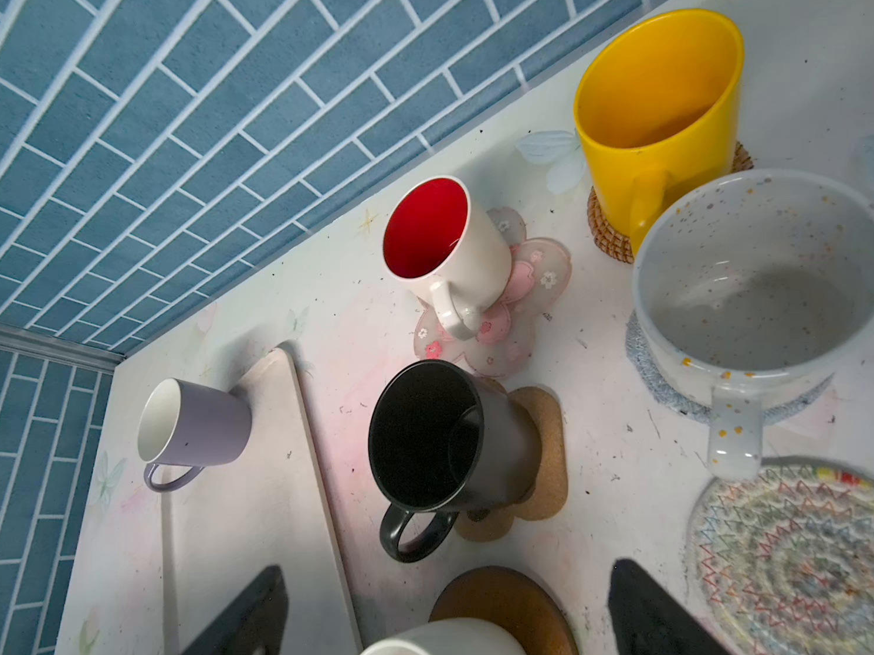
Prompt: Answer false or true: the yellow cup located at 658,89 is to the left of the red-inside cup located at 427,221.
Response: false

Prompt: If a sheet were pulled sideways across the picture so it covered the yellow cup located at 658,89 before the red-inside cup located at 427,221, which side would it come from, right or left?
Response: right

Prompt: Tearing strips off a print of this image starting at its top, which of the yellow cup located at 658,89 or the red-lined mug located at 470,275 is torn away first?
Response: the yellow cup

